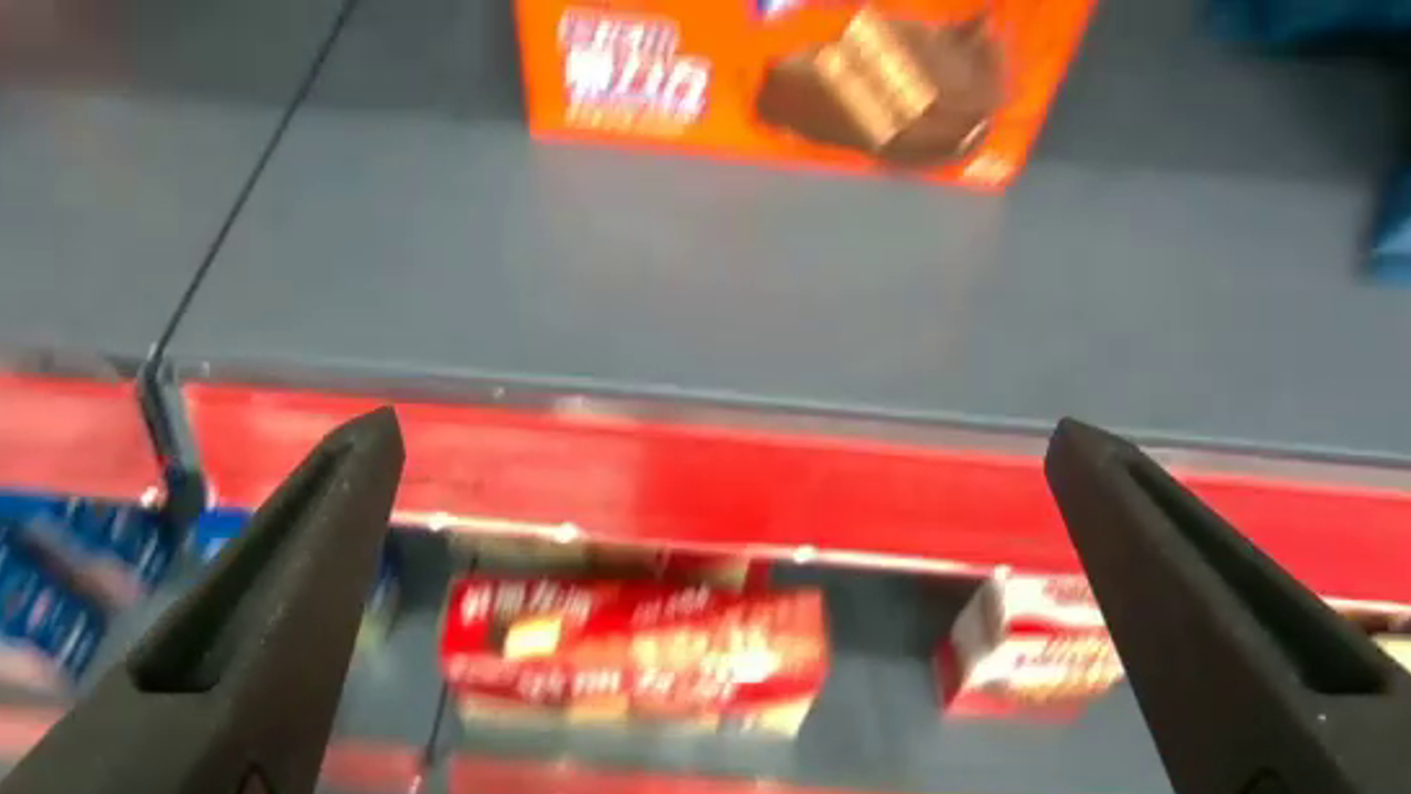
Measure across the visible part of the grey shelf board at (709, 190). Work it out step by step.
Actual span ≈ 37.8 cm
Opposite edges: (273, 158), (1363, 238)
Span in the image = sqrt((1363 - 273)^2 + (238 - 158)^2) = 1093 px
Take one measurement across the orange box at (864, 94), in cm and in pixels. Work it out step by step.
Actual span ≈ 17.2 cm
Opposite edges: (528, 94), (1053, 94)
Span in the image = 1053 - 528 = 525 px
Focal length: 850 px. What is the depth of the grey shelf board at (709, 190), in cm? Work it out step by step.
Depth = focal length * actual span / span in the image = 850 * 37.8 / 1093 = 29.4 cm
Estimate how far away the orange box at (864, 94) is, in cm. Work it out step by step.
Depth = focal length * actual span / span in the image = 850 * 17.2 / 525 = 27.8 cm
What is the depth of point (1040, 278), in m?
0.271
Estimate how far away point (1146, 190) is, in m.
0.299
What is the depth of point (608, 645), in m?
0.515
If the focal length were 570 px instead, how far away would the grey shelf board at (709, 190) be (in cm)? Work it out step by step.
Depth = focal length * actual span / span in the image = 570 * 37.8 / 1093 = 19.7 cm
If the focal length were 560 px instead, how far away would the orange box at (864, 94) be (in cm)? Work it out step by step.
Depth = focal length * actual span / span in the image = 560 * 17.2 / 525 = 18.3 cm
